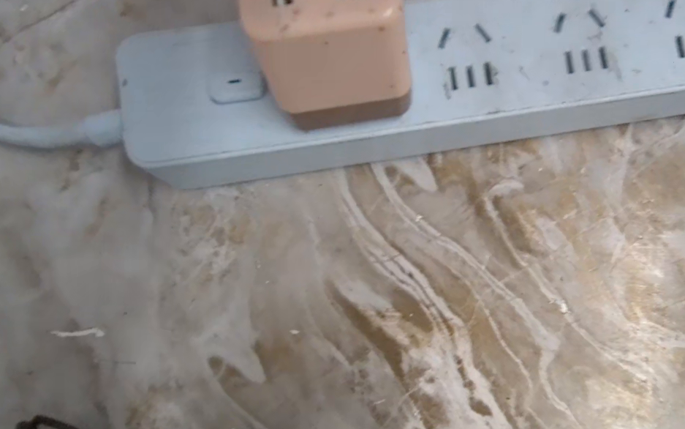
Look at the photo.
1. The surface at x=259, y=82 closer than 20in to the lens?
yes
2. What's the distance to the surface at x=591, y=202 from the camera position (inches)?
7.2
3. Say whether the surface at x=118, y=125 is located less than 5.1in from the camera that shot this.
no
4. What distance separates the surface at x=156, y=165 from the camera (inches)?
7.2
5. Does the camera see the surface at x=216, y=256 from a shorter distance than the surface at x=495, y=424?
no
